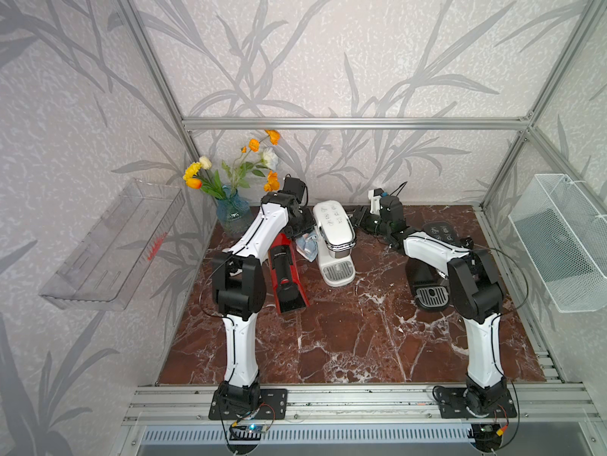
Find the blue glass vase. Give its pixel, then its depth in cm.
(229, 209), 105.1 cm
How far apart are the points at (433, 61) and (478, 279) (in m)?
0.66
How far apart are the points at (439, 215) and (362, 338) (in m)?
0.63
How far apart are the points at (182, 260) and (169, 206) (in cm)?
34.6
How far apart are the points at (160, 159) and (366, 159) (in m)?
0.71
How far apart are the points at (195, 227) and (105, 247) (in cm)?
42.0
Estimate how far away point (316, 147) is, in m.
1.06
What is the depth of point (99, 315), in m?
0.67
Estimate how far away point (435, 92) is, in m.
0.91
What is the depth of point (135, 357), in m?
0.78
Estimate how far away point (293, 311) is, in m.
0.92
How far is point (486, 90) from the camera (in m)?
0.90
